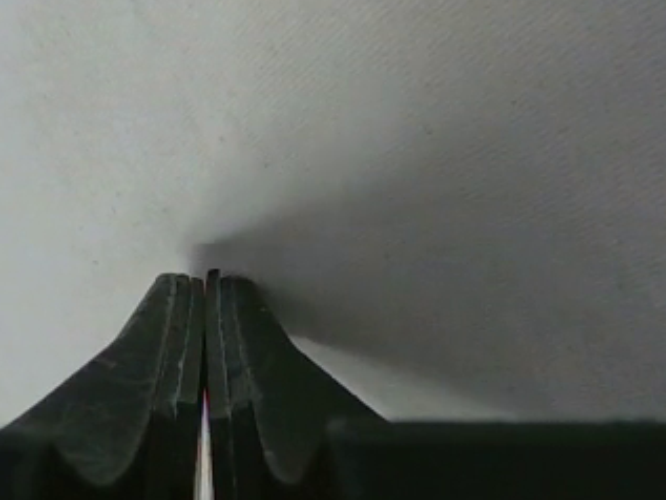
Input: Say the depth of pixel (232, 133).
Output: Approximately 118 mm.
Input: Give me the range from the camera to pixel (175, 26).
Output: Approximately 110 mm.
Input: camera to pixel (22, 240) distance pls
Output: Approximately 174 mm.
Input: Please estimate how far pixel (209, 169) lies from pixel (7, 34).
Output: Approximately 43 mm.
